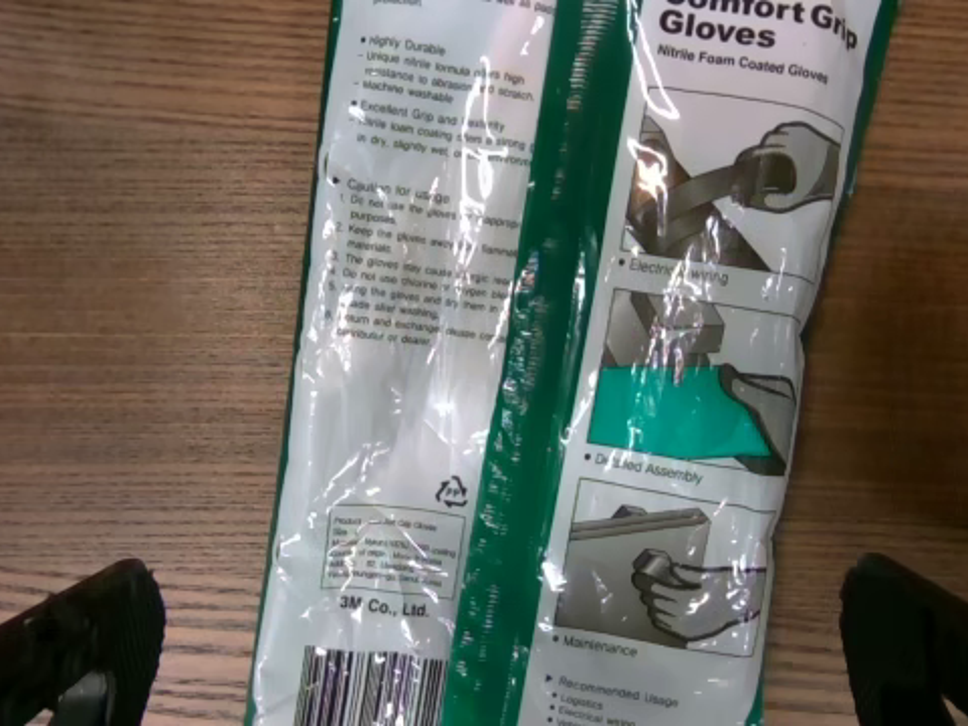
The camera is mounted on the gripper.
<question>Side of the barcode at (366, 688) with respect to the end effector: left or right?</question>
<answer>The answer is left.</answer>
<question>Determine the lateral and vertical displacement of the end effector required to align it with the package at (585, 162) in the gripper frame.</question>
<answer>The gripper should go 2.0 cm to the right and 4.7 cm up.</answer>
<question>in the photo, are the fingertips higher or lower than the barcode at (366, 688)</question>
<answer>The fingertips are higher in the photo.</answer>
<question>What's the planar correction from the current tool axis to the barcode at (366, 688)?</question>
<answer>To center the barcode at (366, 688) on the tool axis, the gripper moves 3.4 cm to the left and 7.5 cm down.</answer>
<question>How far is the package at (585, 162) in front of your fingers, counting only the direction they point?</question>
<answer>9.0 cm from the fingertips.</answer>
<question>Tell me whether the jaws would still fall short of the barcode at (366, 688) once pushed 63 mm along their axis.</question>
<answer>nope</answer>
